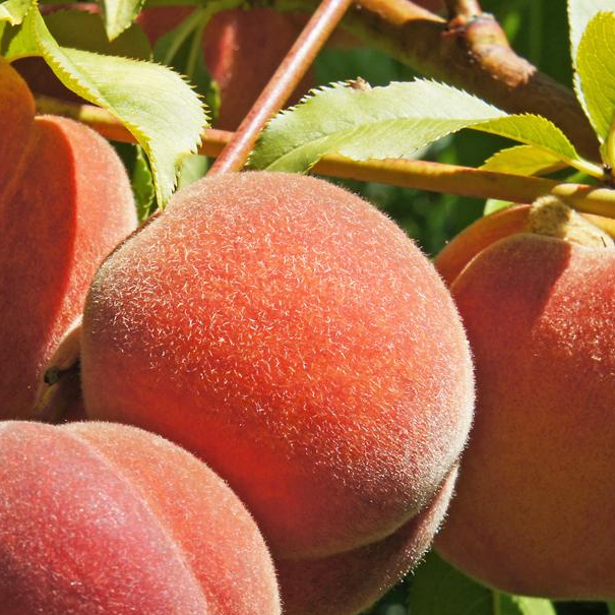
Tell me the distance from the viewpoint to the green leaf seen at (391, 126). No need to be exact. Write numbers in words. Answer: fourteen inches
